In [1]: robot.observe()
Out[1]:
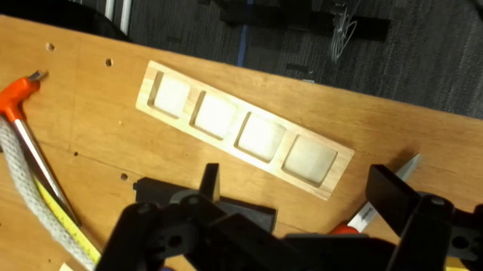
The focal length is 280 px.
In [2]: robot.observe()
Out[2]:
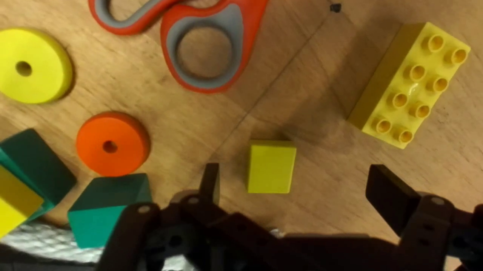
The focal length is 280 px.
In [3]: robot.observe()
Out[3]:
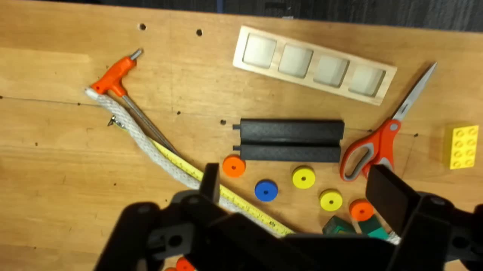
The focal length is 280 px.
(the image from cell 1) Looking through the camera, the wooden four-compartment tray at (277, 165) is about 271 mm away.
